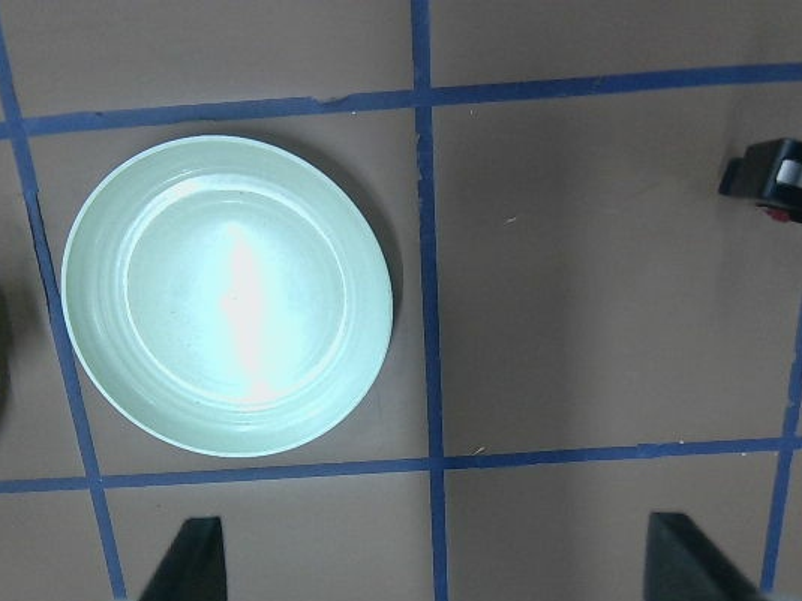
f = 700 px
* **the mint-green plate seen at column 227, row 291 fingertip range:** 30.6 cm.
